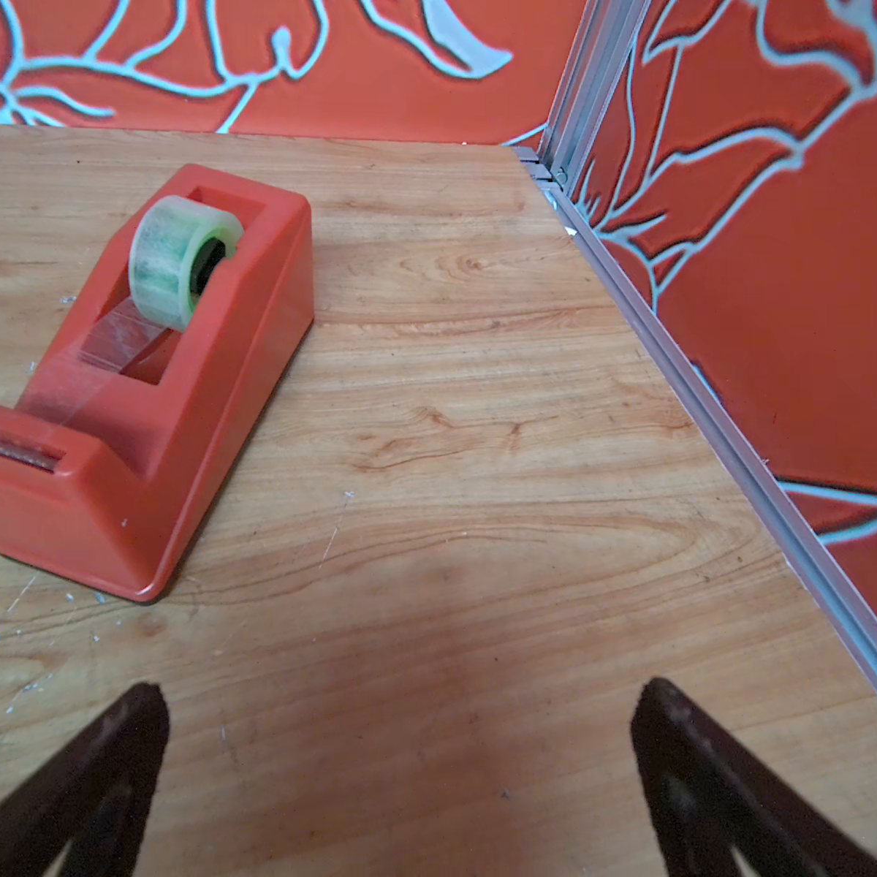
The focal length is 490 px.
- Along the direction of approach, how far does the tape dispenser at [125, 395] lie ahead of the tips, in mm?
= 79
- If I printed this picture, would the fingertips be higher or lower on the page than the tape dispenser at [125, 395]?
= lower
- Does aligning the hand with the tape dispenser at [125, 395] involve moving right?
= no
